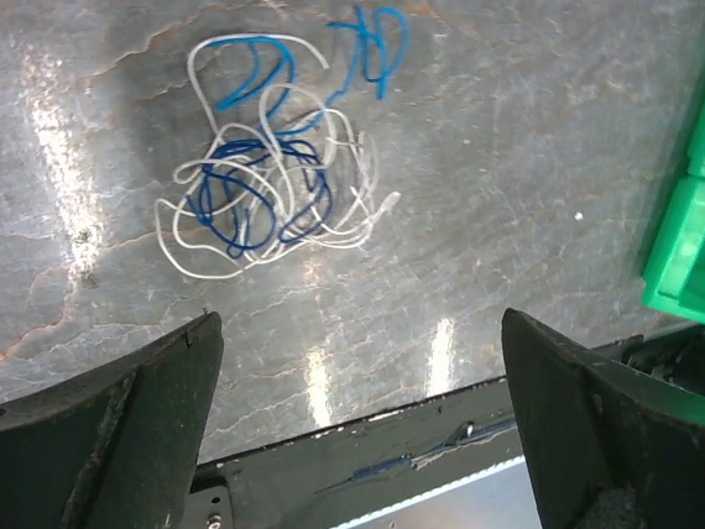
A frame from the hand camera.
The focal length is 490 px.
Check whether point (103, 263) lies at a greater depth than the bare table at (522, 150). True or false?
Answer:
false
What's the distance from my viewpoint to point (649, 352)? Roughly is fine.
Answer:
about 51 centimeters
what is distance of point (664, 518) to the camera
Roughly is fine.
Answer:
about 7 centimeters
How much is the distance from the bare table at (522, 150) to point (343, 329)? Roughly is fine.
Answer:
about 18 centimeters
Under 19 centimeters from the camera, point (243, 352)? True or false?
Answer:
false
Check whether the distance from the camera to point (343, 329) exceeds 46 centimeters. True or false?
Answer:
false
